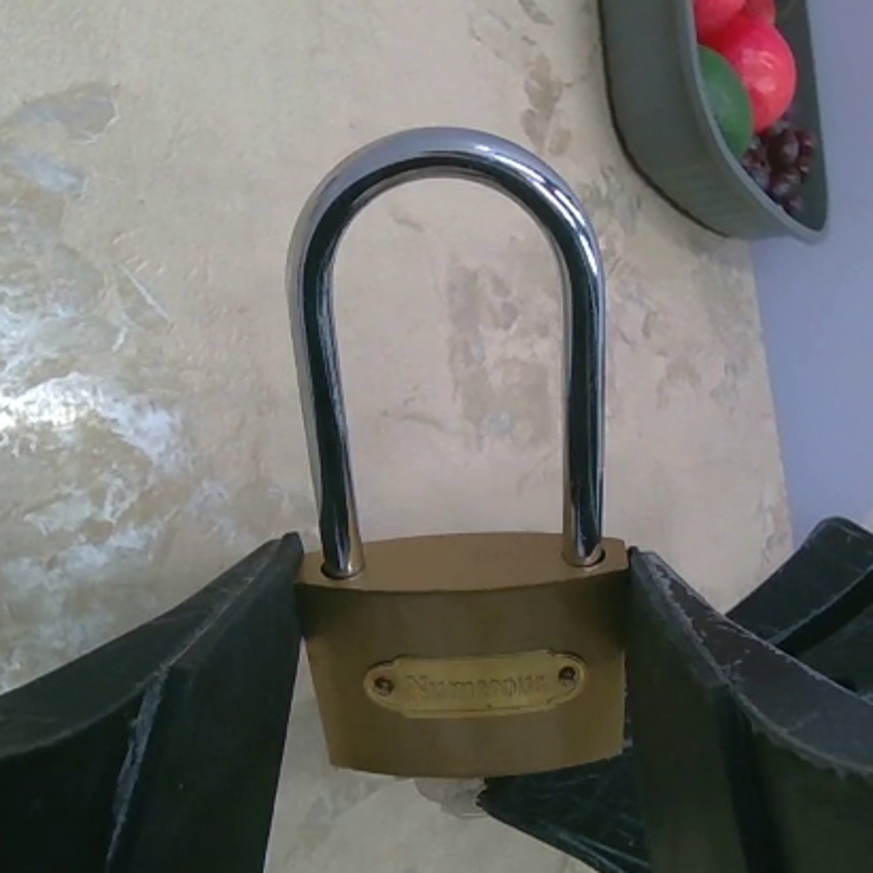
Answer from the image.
Would the brass padlock at (x=464, y=655) make it through a 0.07 m-wide passage? Return JSON.
Answer:
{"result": true}
Measure longest side of the brass padlock at (x=464, y=655). Measure in metres. Return JSON.
Answer:
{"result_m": 0.106}
What is the Euclidean distance between the brass padlock at (x=464, y=655) and the shackle at (x=406, y=156), in metres? Return JSON.
Answer:
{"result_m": 0.079}
